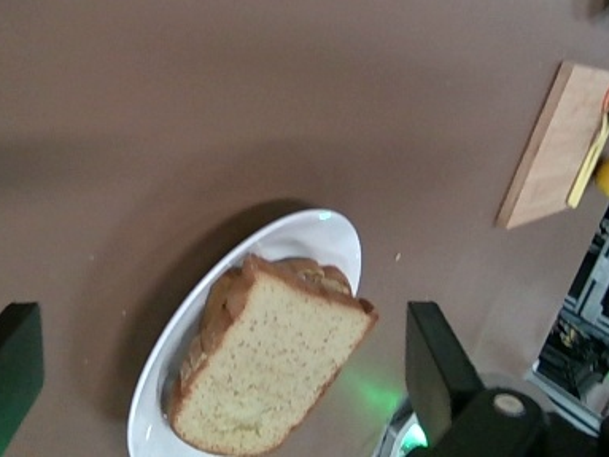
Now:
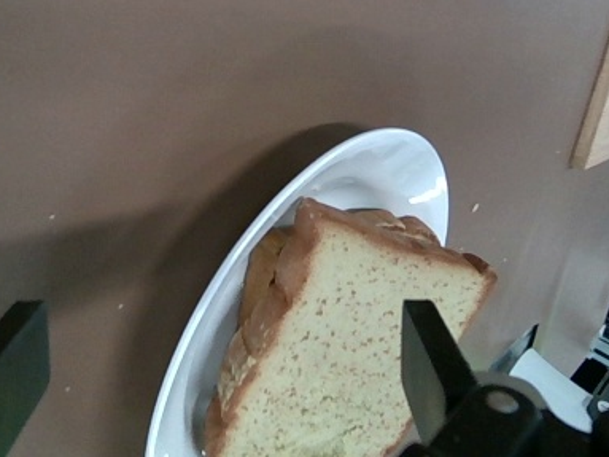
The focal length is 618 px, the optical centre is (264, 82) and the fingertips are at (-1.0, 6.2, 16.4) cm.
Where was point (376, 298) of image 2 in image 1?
[290, 323]
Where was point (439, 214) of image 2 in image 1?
[353, 266]
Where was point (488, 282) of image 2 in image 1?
[372, 320]
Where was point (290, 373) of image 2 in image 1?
[228, 367]
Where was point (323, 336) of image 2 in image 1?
[253, 345]
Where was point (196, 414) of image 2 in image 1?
[165, 388]
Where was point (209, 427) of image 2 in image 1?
[171, 397]
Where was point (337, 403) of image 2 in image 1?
[259, 390]
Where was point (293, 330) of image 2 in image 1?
[233, 339]
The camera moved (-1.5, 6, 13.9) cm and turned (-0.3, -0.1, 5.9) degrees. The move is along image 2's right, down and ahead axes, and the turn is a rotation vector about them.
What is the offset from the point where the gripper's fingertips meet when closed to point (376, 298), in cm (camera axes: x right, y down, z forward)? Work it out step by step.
Same point in image 1: (290, 323)
Lens distortion: small
Corrected for the turn = (290, 323) rotated by (0.3, 0.1, -5.9) degrees = (315, 315)
Disparity in x = 315 - 376 = -61 px
Pixels from centre = 315 - 264 = 51 px
Depth = (focal length * move right - pixels from centre * move ahead) / disparity = (618 * (-1.5) - 51 * 13.9) / (-61) = (-927 - 708.9) / (-61) = -1635.9 / (-61) = 26.8 cm
Right of the camera = (x - centre x) * depth / focal length = (376 - 264) * 26.8 / 618 = 4.9 cm
Down from the camera = (y - centre y) * depth / focal length = (298 - 82) * 26.8 / 618 = 9.4 cm
From the fingertips = (right, down, depth) - fingertips = (4.9, 9.4, 26.8) - (-1.0, 6.2, 16.4) = (5.9, 3.2, 10.4) cm
Is that point where the fingertips would close? no
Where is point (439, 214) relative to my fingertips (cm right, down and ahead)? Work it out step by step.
Same point in image 1: (353, 266)
Lens distortion: small
Corrected for the turn = (353, 266) rotated by (0.3, 0.1, -5.9) degrees = (372, 252)
Disparity in x = 372 - 439 = -67 px
Pixels from centre = 372 - 264 = 108 px
Depth = (focal length * move right - pixels from centre * move ahead) / disparity = (618 * (-1.5) - 108 * 13.9) / (-67) = (-927 - 1501.2) / (-67) = -2428.2 / (-67) = 36.2 cm
Right of the camera = (x - centre x) * depth / focal length = (439 - 264) * 36.2 / 618 = 10.3 cm
Down from the camera = (y - centre y) * depth / focal length = (214 - 82) * 36.2 / 618 = 7.7 cm
From the fingertips = (right, down, depth) - fingertips = (10.3, 7.7, 36.2) - (-1.0, 6.2, 16.4) = (11.3, 1.5, 19.8) cm
Is that point where the fingertips would close? no
